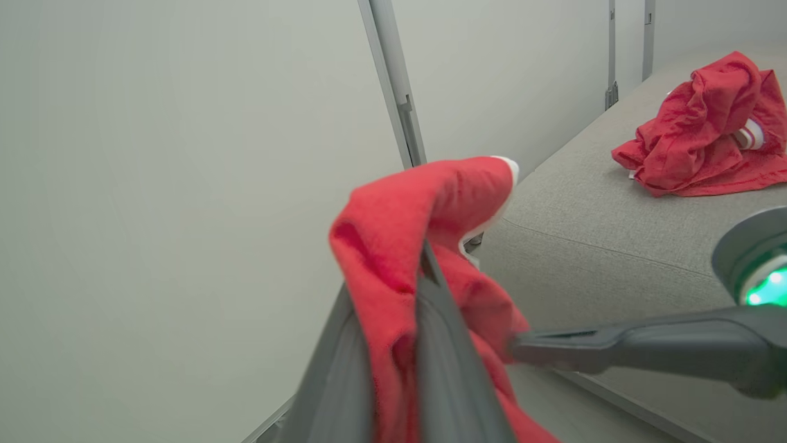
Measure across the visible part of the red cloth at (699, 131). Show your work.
True span: about 14.5 cm
Edge pixels: (692, 73), (707, 194)
Apparent span = sqrt((707 - 692)^2 + (194 - 73)^2) = 122 px
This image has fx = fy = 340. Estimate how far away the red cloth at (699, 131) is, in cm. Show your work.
Depth = focal length * true span / apparent span = 340 * 14.5 / 122 = 40.4 cm
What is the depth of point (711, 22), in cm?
111.6
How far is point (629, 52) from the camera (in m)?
1.382
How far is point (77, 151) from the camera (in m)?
0.388
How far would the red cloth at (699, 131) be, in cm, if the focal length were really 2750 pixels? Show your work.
Depth = focal length * true span / apparent span = 2750 * 14.5 / 122 = 326.8 cm
